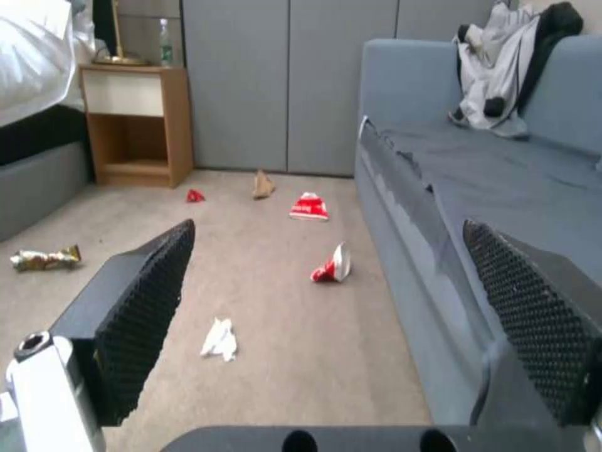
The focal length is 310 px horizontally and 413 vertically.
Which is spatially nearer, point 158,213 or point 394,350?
point 394,350

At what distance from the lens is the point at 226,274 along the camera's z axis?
96.8 centimetres

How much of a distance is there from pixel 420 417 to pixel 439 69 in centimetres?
130.6

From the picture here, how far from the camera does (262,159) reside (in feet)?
5.950

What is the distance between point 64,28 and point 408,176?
4.460 feet

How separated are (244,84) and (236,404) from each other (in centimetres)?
139.9

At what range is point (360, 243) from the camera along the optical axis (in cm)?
117.3

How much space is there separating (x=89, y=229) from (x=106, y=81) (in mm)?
566

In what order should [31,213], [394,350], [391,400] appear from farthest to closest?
[31,213], [394,350], [391,400]

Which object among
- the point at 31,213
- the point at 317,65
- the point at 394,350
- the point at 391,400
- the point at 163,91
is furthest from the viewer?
the point at 317,65

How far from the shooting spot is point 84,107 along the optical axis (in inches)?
56.25

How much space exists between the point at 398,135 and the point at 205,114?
112.0 centimetres

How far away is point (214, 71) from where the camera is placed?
1661 millimetres

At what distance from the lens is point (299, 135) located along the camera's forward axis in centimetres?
176.5

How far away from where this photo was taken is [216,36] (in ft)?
5.266

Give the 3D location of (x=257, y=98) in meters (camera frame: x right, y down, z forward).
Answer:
(-0.247, -0.533, 1.704)

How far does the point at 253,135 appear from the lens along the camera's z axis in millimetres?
1770

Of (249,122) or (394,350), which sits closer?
(394,350)

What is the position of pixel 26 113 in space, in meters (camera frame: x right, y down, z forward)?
(-1.008, -0.312, 1.113)

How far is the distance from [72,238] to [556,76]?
1.803 metres

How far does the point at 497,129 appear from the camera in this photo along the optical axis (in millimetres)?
1233

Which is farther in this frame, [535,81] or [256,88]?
[256,88]

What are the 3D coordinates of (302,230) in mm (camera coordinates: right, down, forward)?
(2, 9, 1240)
